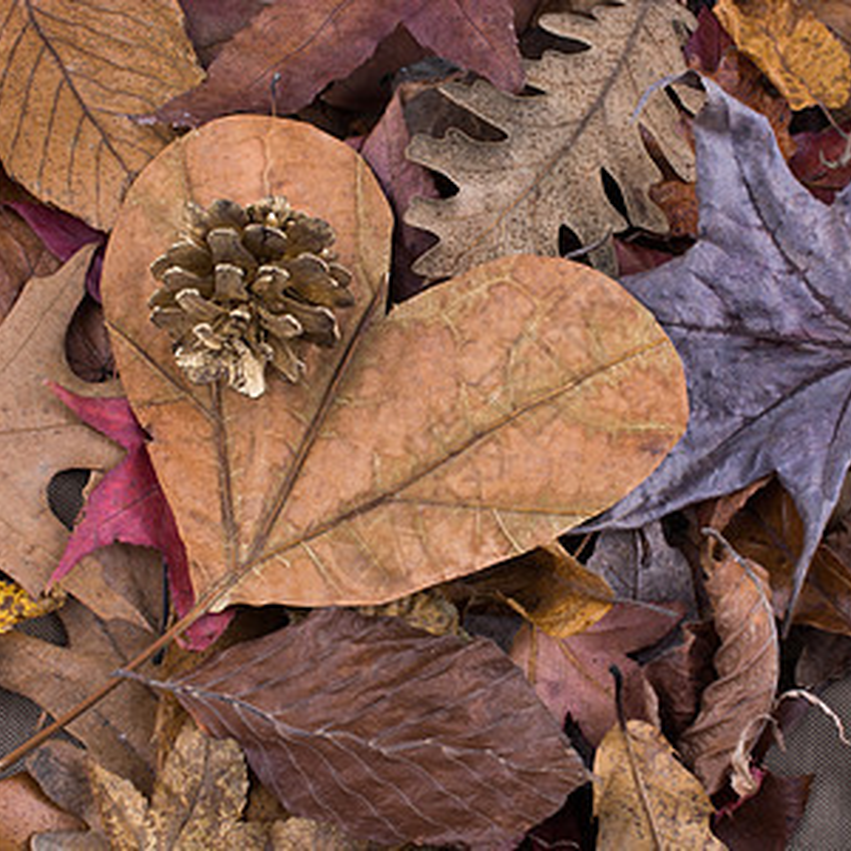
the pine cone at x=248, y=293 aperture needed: 1.4 inches
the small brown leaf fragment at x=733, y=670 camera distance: 12.4 inches
